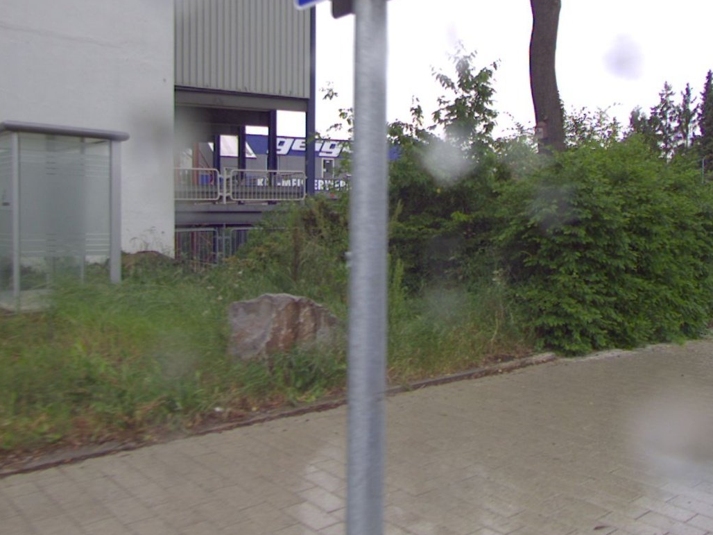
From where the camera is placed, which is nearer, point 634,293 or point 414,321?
point 414,321

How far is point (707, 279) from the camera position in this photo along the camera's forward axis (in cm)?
989

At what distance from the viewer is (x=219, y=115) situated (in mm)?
20370

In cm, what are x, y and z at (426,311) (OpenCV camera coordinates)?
(73, 45, 733)

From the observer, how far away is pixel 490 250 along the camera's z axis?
9299 millimetres

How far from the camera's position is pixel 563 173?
27.3 ft

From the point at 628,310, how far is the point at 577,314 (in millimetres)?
1291

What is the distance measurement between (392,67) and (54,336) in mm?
5615

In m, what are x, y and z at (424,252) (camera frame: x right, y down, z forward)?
(1.00, -0.20, 10.10)

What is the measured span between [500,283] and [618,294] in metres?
1.62

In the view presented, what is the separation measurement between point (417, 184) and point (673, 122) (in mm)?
63675

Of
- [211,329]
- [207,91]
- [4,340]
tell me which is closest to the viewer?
[211,329]

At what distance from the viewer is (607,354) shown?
8068mm

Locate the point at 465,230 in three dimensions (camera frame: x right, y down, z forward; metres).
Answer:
(1.60, -0.52, 10.26)

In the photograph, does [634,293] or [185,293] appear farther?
[634,293]

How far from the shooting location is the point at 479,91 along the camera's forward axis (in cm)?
932

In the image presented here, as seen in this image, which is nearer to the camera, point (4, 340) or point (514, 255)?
point (4, 340)

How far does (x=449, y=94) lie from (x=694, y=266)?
4.23 m

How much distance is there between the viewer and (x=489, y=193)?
33.6ft

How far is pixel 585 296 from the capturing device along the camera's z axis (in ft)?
26.8

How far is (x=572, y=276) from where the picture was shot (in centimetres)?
816

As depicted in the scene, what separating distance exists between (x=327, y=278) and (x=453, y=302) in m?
2.08

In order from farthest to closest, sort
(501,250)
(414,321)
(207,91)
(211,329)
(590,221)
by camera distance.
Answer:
(207,91), (501,250), (590,221), (414,321), (211,329)
